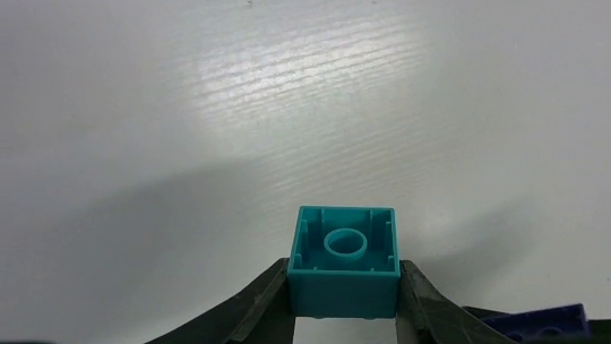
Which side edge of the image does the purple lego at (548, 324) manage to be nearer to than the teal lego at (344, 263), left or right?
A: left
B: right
B: right
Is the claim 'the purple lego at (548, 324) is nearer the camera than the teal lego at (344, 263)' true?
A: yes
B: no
B: no
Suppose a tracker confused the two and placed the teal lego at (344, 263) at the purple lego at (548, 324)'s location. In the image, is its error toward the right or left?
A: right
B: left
A: right
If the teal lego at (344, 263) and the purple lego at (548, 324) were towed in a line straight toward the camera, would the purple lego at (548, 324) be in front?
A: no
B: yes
A: no
